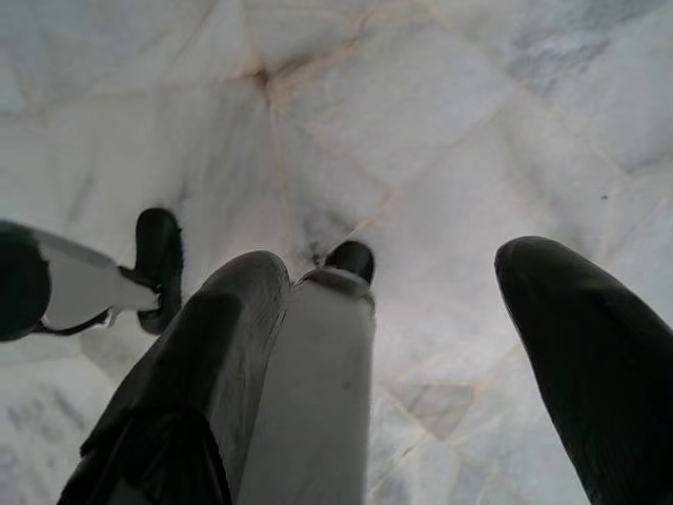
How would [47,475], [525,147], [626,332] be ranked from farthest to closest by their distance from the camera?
[47,475]
[525,147]
[626,332]

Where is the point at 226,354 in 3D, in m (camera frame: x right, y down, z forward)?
(-0.017, 0.016, 0.064)

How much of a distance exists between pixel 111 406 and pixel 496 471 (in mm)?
702

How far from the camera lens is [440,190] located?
604mm

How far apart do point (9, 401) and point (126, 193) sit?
0.409 meters

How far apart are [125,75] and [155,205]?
197 millimetres

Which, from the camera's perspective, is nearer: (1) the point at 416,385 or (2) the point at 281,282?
(2) the point at 281,282

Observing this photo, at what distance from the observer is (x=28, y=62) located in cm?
64.4

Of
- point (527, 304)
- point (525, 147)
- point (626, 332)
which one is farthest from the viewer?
point (525, 147)

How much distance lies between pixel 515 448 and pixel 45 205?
2.656ft

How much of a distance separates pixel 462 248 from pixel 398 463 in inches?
13.25

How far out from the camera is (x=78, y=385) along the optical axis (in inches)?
27.03

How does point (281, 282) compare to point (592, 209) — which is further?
point (592, 209)

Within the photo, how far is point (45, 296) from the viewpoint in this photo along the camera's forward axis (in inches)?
13.78

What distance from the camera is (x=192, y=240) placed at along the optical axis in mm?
649

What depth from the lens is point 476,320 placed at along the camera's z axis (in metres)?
0.615

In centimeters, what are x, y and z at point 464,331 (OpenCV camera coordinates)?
(18.0, 12.6, 61.8)

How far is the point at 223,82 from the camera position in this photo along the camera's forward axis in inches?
24.42

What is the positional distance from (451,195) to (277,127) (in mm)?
269

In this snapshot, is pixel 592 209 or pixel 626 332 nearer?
pixel 626 332

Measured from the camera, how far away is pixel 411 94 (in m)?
0.593

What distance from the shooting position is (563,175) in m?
0.584

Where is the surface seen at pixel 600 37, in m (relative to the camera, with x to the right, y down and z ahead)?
(0.343, -0.273, 0.561)
